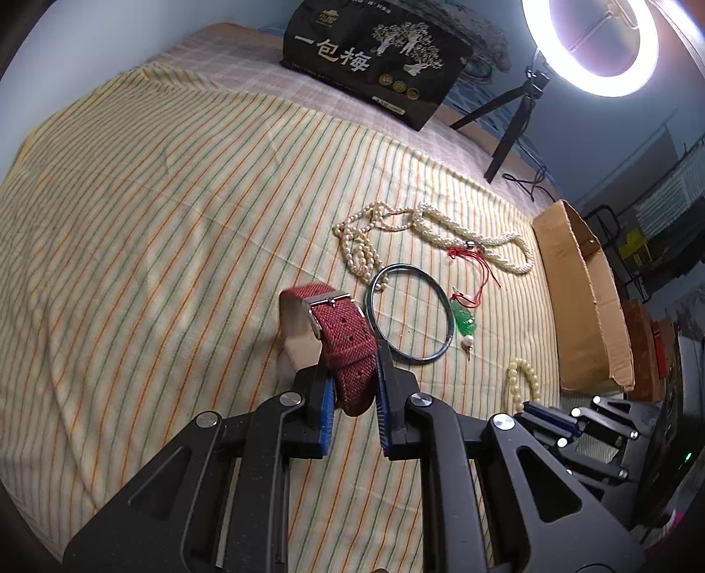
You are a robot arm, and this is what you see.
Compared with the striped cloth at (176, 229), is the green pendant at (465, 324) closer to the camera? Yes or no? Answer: No
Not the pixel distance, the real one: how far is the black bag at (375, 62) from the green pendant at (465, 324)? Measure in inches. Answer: 12.8 inches or so.
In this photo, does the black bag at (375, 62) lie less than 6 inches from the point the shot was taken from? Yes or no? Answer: No
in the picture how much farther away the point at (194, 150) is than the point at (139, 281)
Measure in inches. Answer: About 2.0 inches further away.
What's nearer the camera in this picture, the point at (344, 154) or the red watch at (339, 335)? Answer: the red watch at (339, 335)
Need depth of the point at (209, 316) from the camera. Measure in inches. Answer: About 5.1 inches from the camera.
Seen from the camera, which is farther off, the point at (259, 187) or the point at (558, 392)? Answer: I'd go with the point at (558, 392).
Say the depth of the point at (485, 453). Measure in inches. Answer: The point at (485, 453) sits about 2.4 inches away.
